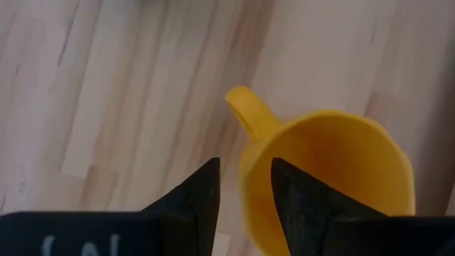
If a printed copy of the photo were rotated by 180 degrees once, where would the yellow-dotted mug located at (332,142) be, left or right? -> Left
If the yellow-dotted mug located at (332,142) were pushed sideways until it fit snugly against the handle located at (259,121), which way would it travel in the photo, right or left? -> Left
